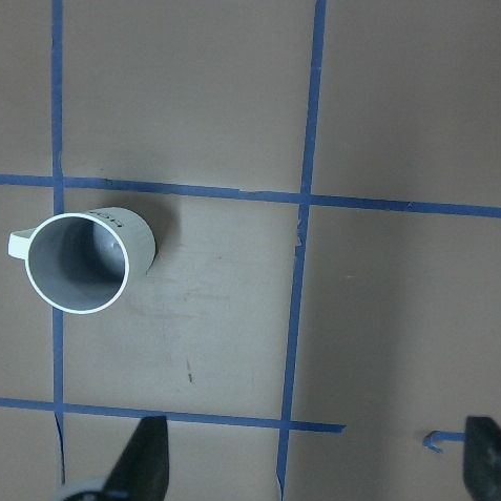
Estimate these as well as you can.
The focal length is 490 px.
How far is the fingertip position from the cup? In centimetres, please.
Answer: 37.3 cm
